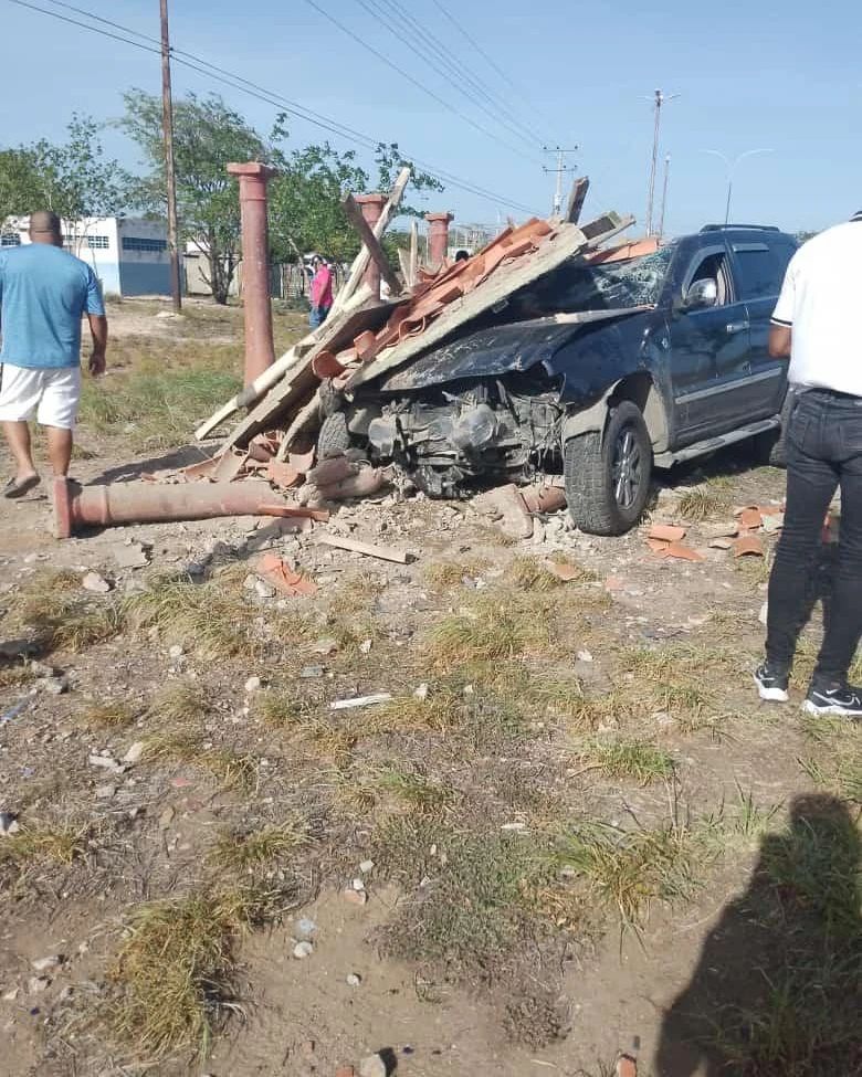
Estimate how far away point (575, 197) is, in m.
7.195
